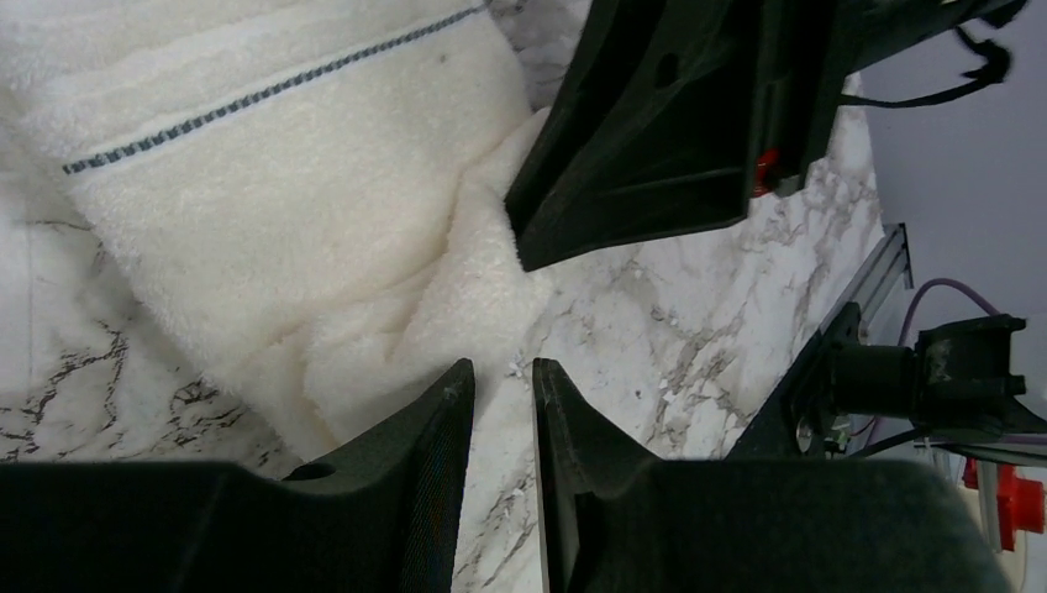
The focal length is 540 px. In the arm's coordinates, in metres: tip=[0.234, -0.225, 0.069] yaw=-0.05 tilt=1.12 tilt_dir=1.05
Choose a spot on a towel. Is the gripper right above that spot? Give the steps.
Towel: at (278, 141)
Where the gripper would land: (419, 363)
Offset right in the image ≈ -0.046 m
Offset up in the image ≈ 0.065 m
Image right, in the arm's axes = (cos(yaw), sin(yaw)) = (cos(-0.05), sin(-0.05)) = (0.999, -0.050)
Image up, in the arm's axes = (-sin(yaw), cos(yaw)) = (0.050, 0.999)
Move = offset right × image right + offset up × image up = -0.046 × (0.999, -0.050) + 0.065 × (0.050, 0.999) = (-0.043, 0.067) m
Target = tip + move = (0.234, -0.225) + (-0.043, 0.067) = (0.191, -0.158) m
Distance to move = √((-0.043)² + 0.067²) = 0.080 m
Lined up (within 0.02 m)? 0.080 ≥ 0.02, so no
